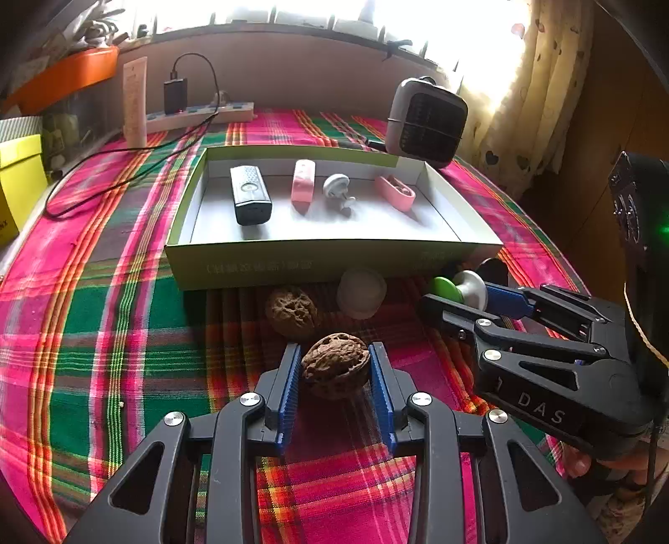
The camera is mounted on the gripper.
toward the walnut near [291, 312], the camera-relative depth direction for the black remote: closer
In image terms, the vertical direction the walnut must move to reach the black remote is up.
